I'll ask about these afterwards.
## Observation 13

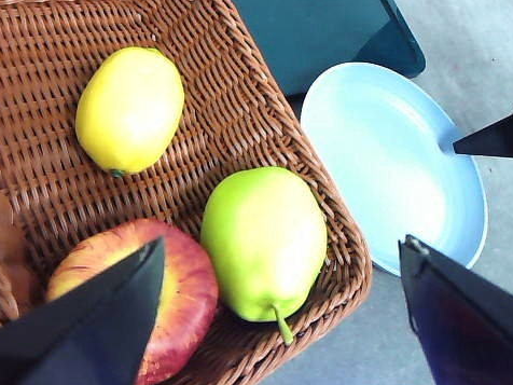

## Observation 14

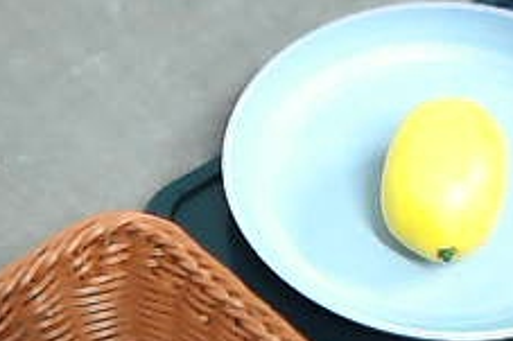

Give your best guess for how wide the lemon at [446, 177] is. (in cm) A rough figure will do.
5 cm
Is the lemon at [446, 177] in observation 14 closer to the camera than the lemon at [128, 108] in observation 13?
no
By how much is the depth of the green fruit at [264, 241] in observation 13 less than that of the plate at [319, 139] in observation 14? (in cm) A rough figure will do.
27 cm
